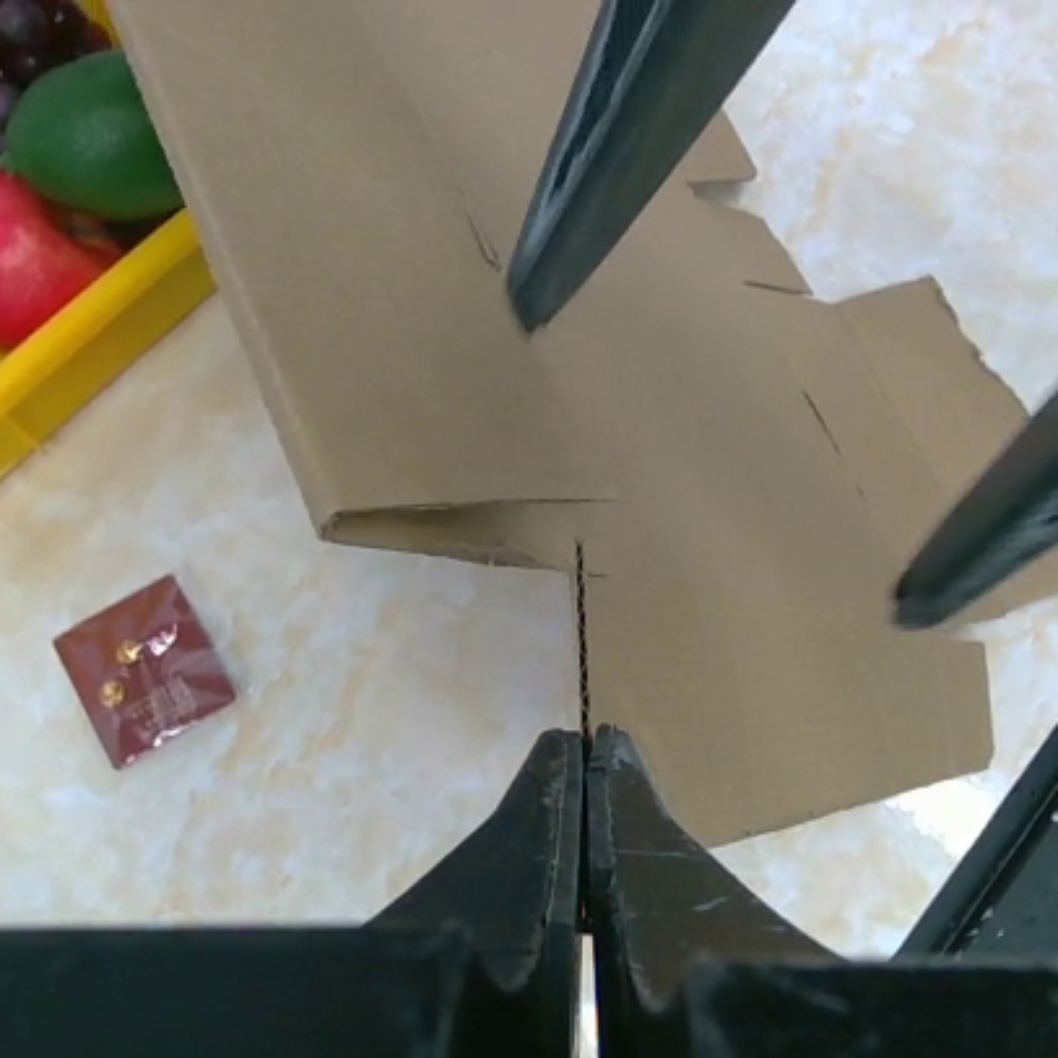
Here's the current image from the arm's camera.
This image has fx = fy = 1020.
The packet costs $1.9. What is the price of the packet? $1.9
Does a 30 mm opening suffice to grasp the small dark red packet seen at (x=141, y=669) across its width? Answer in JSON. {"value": false}
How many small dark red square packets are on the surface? Just one
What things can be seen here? Brown cardboard, a small dark red packet, a yellow container with fruit-like items in it, and dark gripper fingers on a marbled surface.
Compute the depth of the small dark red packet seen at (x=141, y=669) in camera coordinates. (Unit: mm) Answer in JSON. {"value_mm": 444}
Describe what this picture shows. A dark gripper holds the edge of a partly folded piece of brown cardboard over a pale marbled surface, with another dark two-fingered tool reaching in from above.
